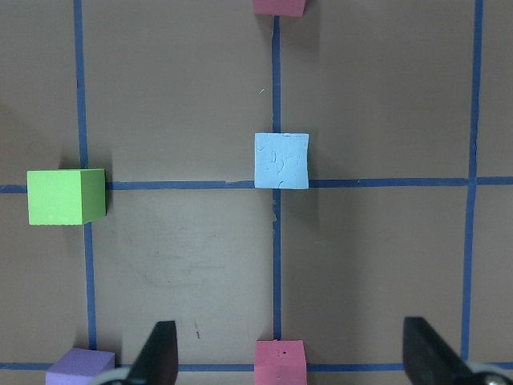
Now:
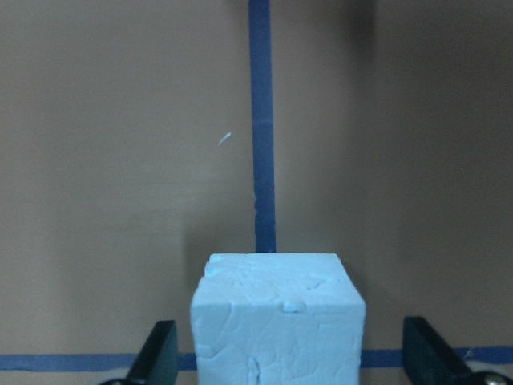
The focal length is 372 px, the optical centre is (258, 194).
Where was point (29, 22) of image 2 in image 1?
[188, 45]
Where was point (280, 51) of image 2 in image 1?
[284, 58]
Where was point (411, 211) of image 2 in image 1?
[334, 121]
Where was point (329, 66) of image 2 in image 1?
[302, 64]
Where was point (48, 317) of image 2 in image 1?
[186, 164]
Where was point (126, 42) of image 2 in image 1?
[225, 54]
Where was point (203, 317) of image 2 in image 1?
[258, 137]
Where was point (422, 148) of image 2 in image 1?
[338, 96]
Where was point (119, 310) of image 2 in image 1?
[216, 161]
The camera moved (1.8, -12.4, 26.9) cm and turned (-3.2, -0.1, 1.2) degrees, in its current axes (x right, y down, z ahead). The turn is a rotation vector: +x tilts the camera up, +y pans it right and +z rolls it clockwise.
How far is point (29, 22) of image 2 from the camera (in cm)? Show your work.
Same point in image 1: (188, 45)
Lens distortion: small
With the camera's turn undone = (188, 45) rotated by (3.2, 0.1, -1.2) degrees = (184, 22)
Disparity in x = 184 − 29 = 155 px
Pixels from centre = 184 − 258 = -74 px
Depth = (focal length × move right − pixels from centre × move ahead) ÷ disparity = (372 × 1.8 − (-74) × 26.9) ÷ 155 = (669.6 − (-1990.6)) ÷ 155 = 2660.2 ÷ 155 = 17.2 cm
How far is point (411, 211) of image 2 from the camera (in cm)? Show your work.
Same point in image 1: (334, 121)
Lens distortion: small
With the camera's turn undone = (334, 121) rotated by (3.2, 0.1, -1.2) degrees = (334, 98)
Disparity in y = 98 − 211 = -113 px
Pixels from centre = 98 − 194 = -96 px
Depth = (focal length × move down − pixels from centre × move ahead) ÷ disparity = (372 × (-12.4) − (-96) × 26.9) ÷ (-113) = (-4612.8 − (-2582.4)) ÷ (-113) = -2030.4 ÷ (-113) = 18.0 cm
